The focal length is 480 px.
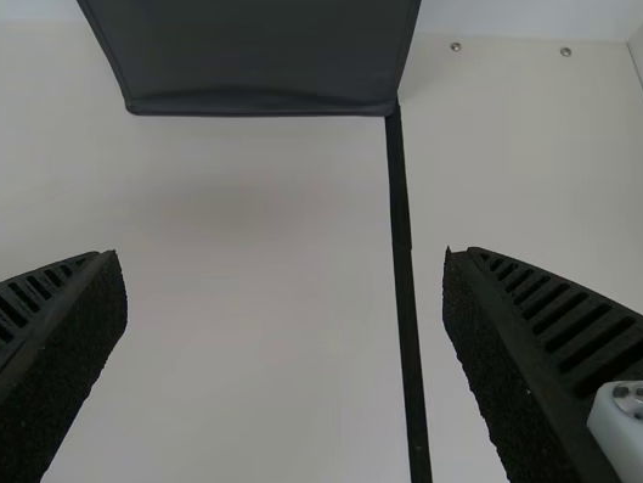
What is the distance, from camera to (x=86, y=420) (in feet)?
1.29

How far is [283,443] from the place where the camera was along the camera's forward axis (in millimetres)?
396

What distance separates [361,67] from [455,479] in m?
0.38

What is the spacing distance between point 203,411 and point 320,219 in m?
0.21

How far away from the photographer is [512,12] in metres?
0.56

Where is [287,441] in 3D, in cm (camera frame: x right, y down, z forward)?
(-2.8, 16.5, 39.6)

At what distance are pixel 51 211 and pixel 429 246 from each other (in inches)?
14.82

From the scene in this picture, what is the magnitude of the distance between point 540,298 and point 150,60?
17.98 inches

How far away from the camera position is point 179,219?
0.47 meters

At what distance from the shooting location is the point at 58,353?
8.5 cm

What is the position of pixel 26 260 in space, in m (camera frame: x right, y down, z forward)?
(-0.280, 0.018, 0.447)

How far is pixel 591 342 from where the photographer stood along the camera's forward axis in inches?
3.09

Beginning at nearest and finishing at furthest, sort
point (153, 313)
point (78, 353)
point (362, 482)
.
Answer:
point (78, 353) → point (362, 482) → point (153, 313)

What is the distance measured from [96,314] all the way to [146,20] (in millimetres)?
384

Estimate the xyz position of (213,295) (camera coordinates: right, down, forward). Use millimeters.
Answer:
(-100, 49, 443)

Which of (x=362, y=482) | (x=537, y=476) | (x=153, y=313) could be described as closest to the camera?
(x=537, y=476)

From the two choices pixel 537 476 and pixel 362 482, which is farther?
pixel 362 482

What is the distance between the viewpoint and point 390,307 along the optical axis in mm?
447

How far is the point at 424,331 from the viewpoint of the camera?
0.44 meters

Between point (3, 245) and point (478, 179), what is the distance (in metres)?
0.48

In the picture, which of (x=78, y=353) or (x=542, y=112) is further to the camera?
(x=542, y=112)

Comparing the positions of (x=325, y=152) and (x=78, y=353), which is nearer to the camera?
(x=78, y=353)

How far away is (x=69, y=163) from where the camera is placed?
491 mm
